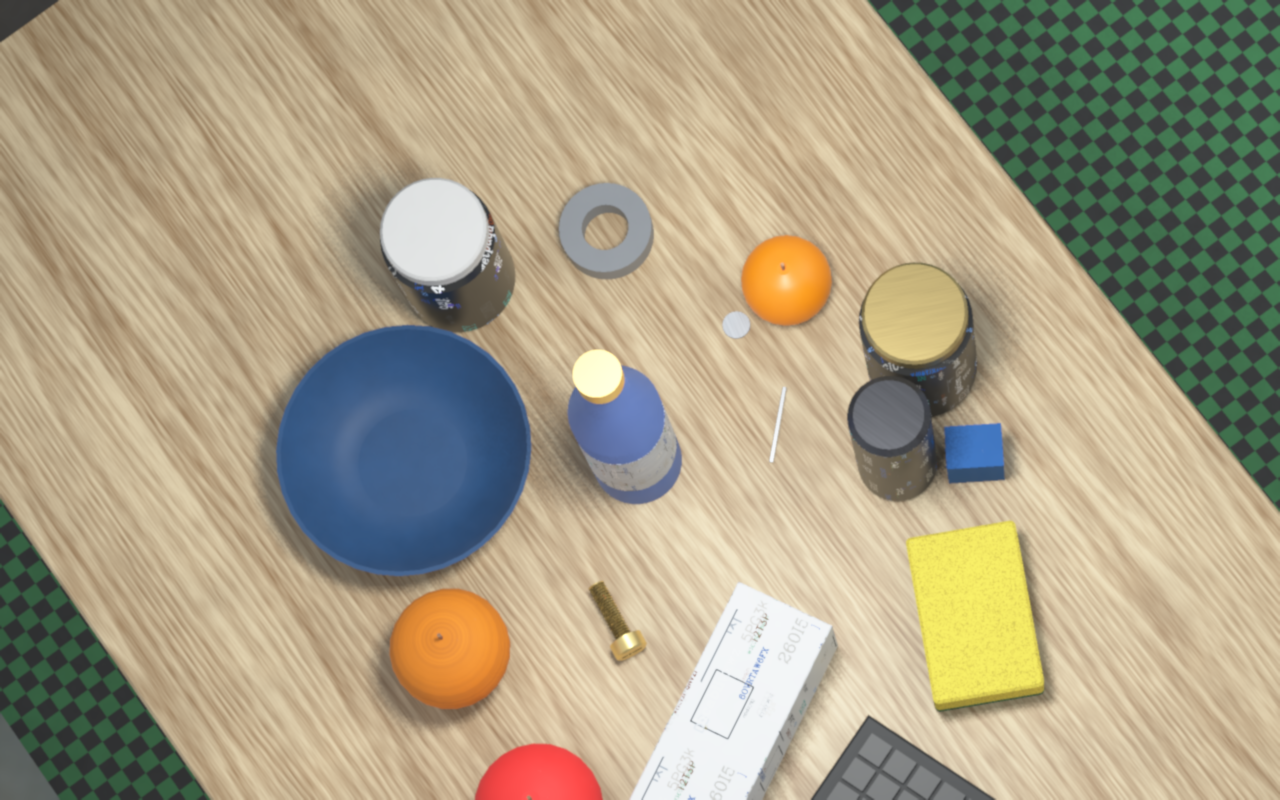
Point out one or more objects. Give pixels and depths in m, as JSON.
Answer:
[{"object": "jar", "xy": [920, 333], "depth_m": 2.500}, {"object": "can", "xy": [893, 438], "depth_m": 2.488}]

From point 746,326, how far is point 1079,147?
73.3 cm

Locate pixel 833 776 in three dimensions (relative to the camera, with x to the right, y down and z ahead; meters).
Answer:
(0.126, 0.244, 2.560)

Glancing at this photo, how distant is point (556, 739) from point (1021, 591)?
1.054ft

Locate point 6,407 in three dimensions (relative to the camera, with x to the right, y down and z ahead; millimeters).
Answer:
(-433, 5, 2698)

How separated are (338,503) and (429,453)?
70mm

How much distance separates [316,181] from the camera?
271.4cm

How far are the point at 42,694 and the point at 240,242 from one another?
0.710 m

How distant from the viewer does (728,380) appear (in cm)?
264.8

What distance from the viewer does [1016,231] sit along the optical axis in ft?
8.701

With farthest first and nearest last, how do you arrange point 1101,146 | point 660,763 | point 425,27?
point 1101,146
point 425,27
point 660,763

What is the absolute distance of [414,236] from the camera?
2.566 m

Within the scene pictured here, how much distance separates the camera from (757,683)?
8.285ft

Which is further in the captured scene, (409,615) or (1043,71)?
(1043,71)

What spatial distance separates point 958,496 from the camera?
2612 millimetres

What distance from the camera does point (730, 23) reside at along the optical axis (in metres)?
2.711

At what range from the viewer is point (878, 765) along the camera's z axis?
2556 mm

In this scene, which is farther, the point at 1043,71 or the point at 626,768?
the point at 1043,71
